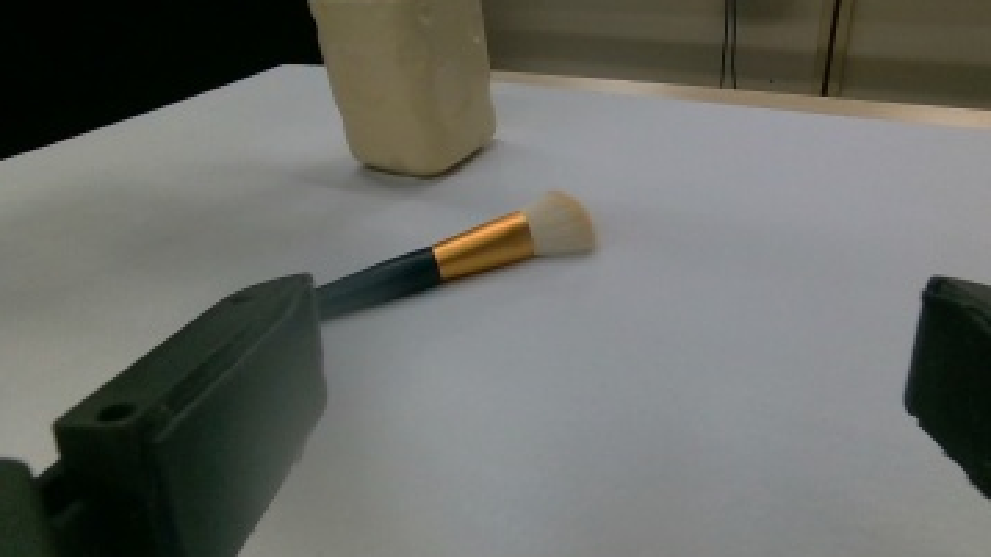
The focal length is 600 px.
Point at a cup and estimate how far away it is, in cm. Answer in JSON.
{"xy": [402, 29], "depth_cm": 32.6}
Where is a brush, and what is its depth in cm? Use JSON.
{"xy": [543, 231], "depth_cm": 28.3}
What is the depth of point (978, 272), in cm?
25.2
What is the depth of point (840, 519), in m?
0.165
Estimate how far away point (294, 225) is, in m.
0.342
